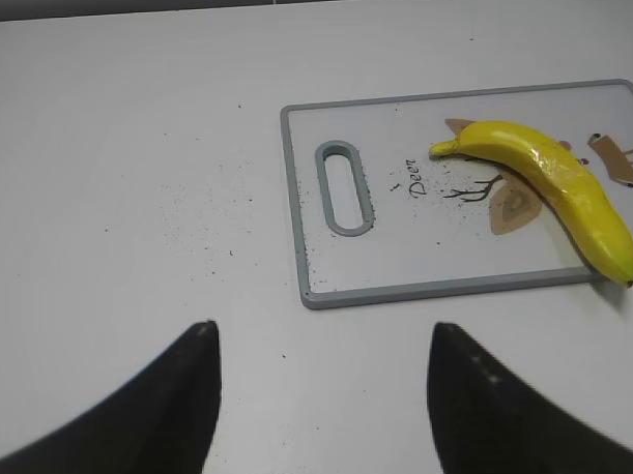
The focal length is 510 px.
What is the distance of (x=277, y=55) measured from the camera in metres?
0.556

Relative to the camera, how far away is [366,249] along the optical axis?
39.5 cm

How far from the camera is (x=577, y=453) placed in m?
0.072

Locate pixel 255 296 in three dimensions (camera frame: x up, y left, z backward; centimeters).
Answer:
(-4.4, 4.5, -37.6)

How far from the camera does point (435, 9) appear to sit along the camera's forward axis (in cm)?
61.1

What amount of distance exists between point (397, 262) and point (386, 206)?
0.182 feet

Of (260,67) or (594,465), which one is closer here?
(594,465)

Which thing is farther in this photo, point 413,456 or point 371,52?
point 371,52

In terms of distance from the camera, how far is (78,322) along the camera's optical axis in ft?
1.190

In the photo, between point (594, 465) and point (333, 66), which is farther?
point (333, 66)

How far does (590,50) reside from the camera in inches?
22.14

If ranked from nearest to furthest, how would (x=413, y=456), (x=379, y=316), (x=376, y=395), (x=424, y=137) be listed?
(x=413, y=456) < (x=376, y=395) < (x=379, y=316) < (x=424, y=137)

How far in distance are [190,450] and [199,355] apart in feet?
0.059

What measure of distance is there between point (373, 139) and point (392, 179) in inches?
2.08

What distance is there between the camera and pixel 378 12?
0.607 metres

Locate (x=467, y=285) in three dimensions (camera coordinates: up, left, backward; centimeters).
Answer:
(-3.5, -11.1, -37.5)

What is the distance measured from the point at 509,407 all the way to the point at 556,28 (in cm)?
61.7

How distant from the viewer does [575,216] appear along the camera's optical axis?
1.268 feet

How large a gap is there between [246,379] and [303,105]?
276 millimetres

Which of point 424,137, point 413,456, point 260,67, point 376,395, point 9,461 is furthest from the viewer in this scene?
point 260,67

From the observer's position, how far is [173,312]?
36.8cm

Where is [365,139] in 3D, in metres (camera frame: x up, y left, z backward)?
(0.091, -0.045, -0.470)

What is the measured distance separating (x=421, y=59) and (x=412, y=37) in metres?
0.042
